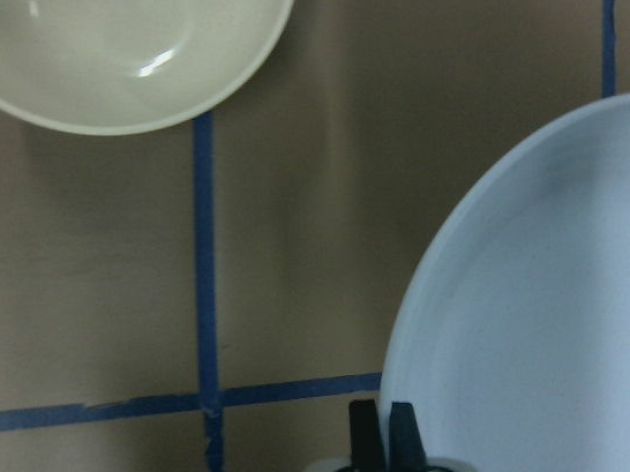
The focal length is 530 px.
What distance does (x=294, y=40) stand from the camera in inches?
11.41

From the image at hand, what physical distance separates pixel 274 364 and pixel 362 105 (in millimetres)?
150

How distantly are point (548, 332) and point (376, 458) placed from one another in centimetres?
10.0

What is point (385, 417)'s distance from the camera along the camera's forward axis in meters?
0.151

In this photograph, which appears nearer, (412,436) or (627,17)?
(412,436)

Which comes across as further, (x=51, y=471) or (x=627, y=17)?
(x=627, y=17)

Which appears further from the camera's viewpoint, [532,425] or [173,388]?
[173,388]

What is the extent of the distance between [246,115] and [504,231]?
0.157m

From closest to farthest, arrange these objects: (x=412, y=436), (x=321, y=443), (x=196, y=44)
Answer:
(x=412, y=436), (x=196, y=44), (x=321, y=443)

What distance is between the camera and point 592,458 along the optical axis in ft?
0.648

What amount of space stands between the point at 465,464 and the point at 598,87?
0.850ft

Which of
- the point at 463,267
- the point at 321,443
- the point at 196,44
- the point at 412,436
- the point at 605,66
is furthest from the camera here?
the point at 605,66

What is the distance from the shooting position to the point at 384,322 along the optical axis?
302 millimetres

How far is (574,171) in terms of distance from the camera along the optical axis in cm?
18.3

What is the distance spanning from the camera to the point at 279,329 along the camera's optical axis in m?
0.293

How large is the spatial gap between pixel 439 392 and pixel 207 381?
14.5 centimetres

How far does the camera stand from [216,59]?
0.253 meters

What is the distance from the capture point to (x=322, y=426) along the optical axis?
29.8 centimetres

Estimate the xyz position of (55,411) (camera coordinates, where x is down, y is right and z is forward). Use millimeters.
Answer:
(89, -131, 275)

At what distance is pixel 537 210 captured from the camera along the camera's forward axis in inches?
7.36

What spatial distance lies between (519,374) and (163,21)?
0.232 m

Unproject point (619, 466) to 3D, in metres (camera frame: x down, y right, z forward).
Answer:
(0.088, 0.116, 0.198)

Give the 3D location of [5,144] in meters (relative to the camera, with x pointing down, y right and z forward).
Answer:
(-0.045, -0.151, 0.269)
